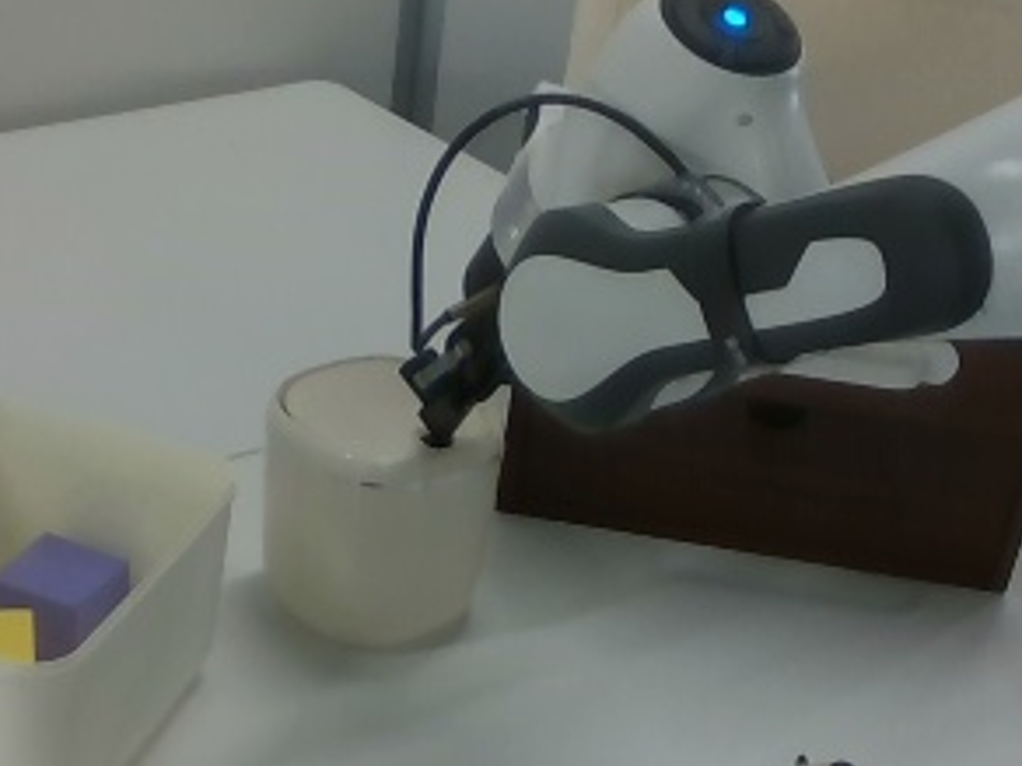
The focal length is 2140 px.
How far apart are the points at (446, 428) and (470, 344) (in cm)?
10.8
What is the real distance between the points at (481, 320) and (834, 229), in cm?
33.3
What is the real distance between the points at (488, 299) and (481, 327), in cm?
1.9
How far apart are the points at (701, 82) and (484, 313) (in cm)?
21.2
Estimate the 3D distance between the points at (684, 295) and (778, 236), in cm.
5.3
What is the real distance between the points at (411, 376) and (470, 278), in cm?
6.3
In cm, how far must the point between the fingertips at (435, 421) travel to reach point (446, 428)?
1.8
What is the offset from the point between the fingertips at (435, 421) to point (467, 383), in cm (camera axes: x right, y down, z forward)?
1.6, -1.6, -6.5
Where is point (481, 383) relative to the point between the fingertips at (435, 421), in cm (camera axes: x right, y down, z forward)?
2.3, -1.5, -7.6
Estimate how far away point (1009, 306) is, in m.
0.795
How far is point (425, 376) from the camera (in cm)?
115.4
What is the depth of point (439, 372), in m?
1.153
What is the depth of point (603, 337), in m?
0.912
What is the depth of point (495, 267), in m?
1.104
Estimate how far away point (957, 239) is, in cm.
78.5
